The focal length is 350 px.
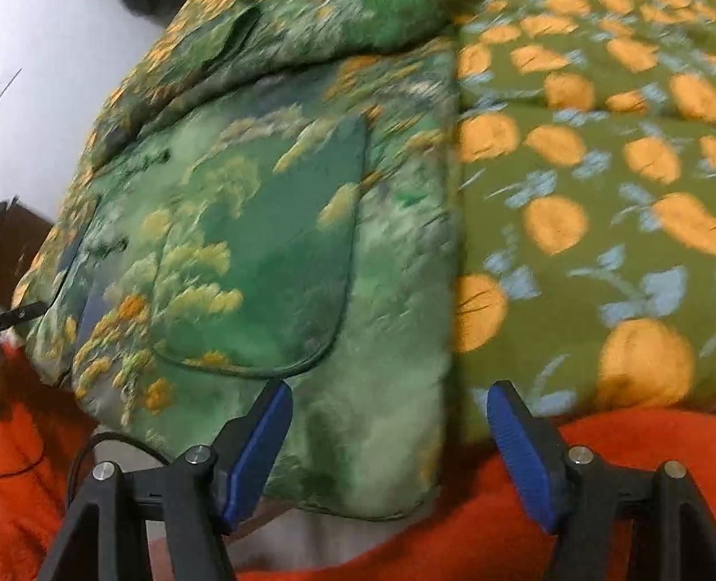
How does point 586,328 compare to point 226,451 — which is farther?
point 586,328

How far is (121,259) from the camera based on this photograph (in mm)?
221

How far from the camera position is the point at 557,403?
112 millimetres

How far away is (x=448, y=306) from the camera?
123 millimetres

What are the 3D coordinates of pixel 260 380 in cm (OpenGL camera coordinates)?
(-4.0, -3.6, -13.6)

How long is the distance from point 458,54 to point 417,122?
104 mm

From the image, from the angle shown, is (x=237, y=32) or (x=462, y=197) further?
(x=237, y=32)

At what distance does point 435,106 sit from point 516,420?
144mm

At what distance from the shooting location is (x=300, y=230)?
0.504 feet

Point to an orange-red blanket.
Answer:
[508, 522]

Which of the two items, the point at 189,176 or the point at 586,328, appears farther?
the point at 189,176

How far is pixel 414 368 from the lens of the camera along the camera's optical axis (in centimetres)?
11.4

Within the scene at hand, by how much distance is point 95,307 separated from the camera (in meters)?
0.213

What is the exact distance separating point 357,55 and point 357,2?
60 millimetres

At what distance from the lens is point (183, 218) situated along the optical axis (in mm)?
198

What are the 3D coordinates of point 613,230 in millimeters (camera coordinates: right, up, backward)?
(106, 25, -116)

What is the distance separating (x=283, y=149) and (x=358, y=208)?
71 millimetres

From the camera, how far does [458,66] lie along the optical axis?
0.187m
